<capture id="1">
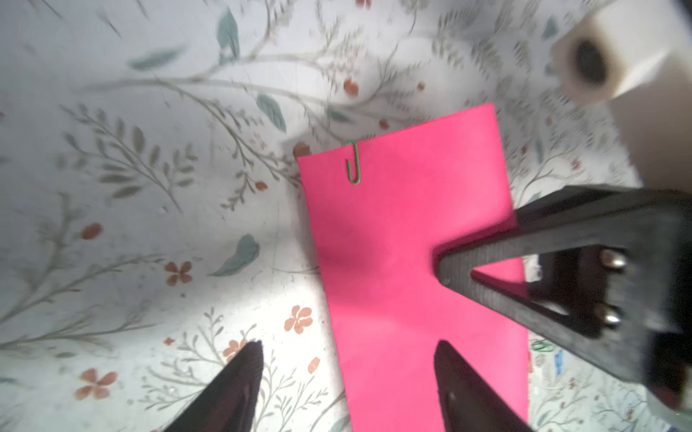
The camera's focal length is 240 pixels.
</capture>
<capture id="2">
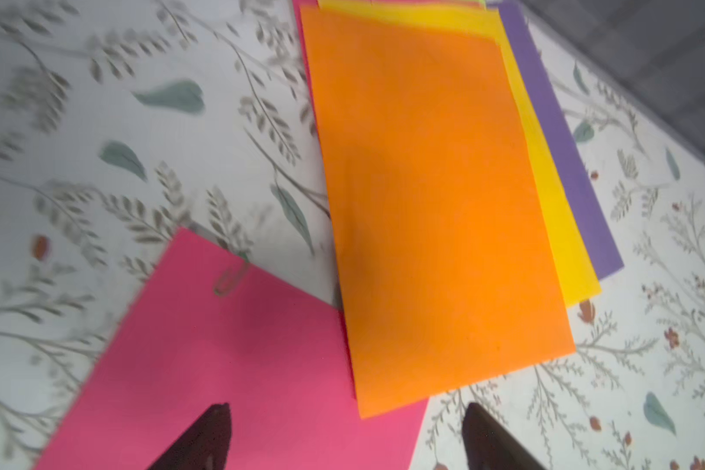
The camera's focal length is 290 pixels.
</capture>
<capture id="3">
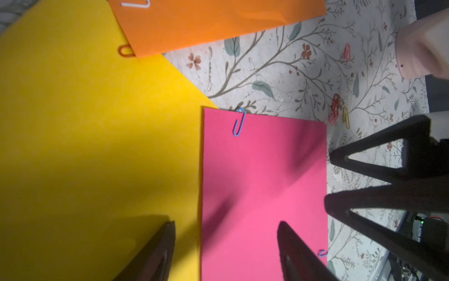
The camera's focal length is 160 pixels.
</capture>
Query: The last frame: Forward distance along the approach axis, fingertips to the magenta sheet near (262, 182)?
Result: 41 mm
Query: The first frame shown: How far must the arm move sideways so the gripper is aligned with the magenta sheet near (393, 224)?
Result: 23 mm right
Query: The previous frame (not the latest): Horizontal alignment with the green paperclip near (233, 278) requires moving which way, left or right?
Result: left
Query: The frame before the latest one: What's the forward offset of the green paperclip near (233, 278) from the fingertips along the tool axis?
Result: 59 mm
